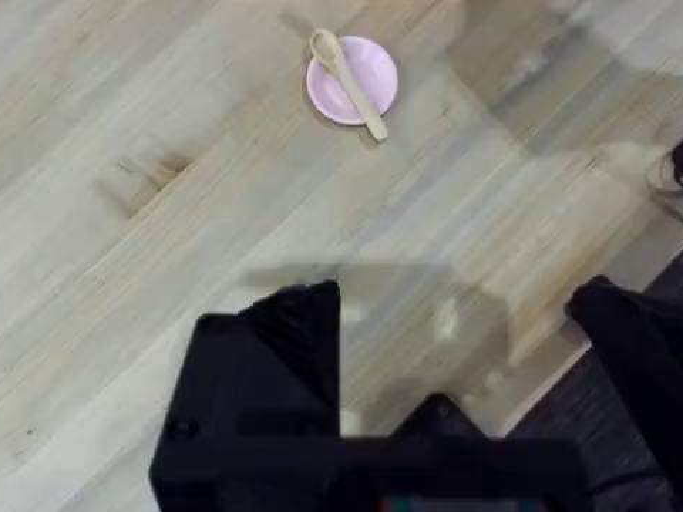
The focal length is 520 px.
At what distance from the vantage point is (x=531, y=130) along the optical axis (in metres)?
0.467

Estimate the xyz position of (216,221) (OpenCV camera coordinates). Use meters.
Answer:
(-0.107, -0.030, 0.445)

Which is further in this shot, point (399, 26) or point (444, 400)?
point (399, 26)

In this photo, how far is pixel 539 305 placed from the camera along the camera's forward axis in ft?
1.493

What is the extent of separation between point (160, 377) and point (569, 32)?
47.6 centimetres

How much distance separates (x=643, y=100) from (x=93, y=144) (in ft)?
1.617

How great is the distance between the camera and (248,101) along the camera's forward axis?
1.494 feet

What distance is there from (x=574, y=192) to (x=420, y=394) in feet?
0.742

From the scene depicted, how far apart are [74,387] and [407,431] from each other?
27.9 cm

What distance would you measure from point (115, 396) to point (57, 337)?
0.069 m

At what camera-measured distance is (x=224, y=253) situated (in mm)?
443

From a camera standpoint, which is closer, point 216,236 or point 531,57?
point 216,236

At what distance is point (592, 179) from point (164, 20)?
0.406 metres

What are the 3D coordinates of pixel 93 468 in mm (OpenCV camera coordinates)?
(-204, 175, 424)

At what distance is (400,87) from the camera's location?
1.522ft

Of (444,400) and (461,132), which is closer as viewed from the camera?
(444,400)

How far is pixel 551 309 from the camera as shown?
45.5cm

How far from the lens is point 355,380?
440 millimetres

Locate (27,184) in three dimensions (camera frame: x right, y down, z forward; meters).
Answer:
(-0.266, -0.061, 0.439)

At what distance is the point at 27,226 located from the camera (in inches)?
17.19

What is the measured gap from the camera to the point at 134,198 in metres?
0.443
